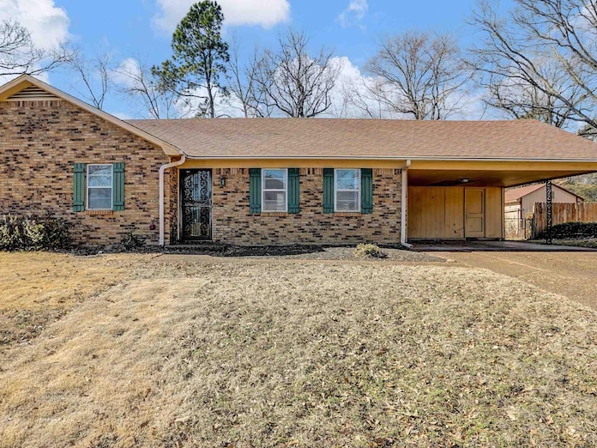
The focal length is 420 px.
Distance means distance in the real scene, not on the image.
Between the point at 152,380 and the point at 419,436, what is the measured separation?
2.24 metres

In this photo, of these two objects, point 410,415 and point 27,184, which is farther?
point 27,184

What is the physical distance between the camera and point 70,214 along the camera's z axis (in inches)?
428

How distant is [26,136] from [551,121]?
92.6 feet

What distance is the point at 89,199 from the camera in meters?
11.0

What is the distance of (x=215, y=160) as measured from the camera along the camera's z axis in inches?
462

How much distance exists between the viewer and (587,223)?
1824 cm

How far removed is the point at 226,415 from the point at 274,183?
367 inches

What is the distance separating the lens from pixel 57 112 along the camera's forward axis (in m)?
10.9

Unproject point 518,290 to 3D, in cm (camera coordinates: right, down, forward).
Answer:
(309, 95, 629)

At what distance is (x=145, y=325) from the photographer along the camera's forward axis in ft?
15.4

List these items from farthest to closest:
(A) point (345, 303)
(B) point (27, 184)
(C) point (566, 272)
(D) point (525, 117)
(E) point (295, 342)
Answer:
(D) point (525, 117)
(B) point (27, 184)
(C) point (566, 272)
(A) point (345, 303)
(E) point (295, 342)

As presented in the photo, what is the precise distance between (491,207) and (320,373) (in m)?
15.4

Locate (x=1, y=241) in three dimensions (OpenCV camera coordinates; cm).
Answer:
(-736, 44, 977)

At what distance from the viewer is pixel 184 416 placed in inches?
125

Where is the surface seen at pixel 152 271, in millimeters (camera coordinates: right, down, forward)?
(-2664, 866, 7404)

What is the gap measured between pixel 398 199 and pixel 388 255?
327cm

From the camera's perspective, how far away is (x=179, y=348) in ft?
13.7

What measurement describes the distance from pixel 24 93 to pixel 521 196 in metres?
33.7

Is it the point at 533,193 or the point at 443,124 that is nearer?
the point at 443,124

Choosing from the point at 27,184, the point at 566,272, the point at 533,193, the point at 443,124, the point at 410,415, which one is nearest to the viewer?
the point at 410,415

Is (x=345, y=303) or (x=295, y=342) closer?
(x=295, y=342)

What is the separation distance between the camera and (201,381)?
363 centimetres
